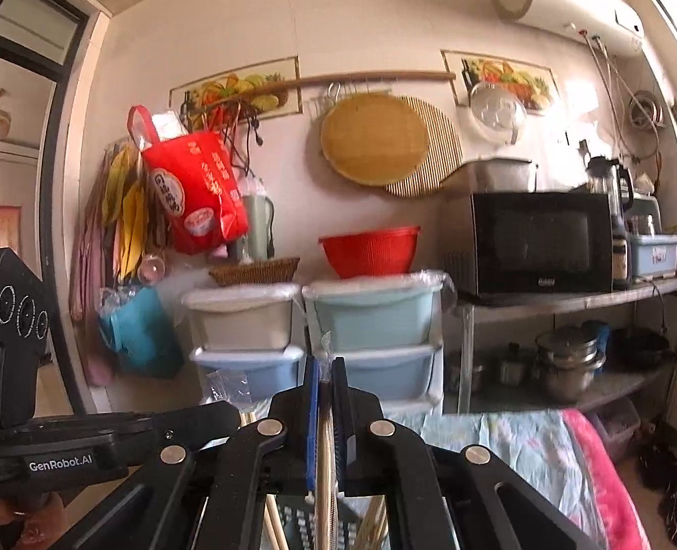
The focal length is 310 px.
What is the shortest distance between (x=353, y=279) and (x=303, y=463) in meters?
0.682

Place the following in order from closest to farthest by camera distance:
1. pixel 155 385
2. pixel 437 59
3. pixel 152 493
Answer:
pixel 152 493 < pixel 437 59 < pixel 155 385

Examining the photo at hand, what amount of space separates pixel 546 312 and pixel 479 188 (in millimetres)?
361

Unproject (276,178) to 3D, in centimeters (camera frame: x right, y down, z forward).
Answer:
(-22.1, -35.0, 106.8)

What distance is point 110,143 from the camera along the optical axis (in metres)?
1.085

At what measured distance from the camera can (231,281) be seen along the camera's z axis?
0.824 meters

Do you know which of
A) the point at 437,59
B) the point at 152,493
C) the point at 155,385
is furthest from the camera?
the point at 155,385

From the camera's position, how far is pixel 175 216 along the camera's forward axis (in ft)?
2.886

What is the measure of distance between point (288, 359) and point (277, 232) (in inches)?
19.29

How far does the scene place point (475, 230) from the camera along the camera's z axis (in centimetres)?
70.0

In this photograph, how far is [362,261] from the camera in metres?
0.769

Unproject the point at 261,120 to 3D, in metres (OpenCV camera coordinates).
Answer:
(-0.287, -0.594, 1.050)

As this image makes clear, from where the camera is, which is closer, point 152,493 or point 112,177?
point 152,493

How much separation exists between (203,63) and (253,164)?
1.986ft

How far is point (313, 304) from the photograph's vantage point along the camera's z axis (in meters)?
0.772

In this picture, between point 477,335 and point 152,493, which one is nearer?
point 152,493

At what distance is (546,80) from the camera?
3.190ft

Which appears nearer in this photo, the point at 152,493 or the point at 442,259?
the point at 152,493

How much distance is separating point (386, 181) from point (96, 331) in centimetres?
129.4

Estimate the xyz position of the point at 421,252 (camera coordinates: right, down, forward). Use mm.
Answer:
(292, -82, 1059)

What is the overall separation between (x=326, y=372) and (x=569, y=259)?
75.5cm

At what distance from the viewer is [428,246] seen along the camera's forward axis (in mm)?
1056

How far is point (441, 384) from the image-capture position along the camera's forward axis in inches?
31.31
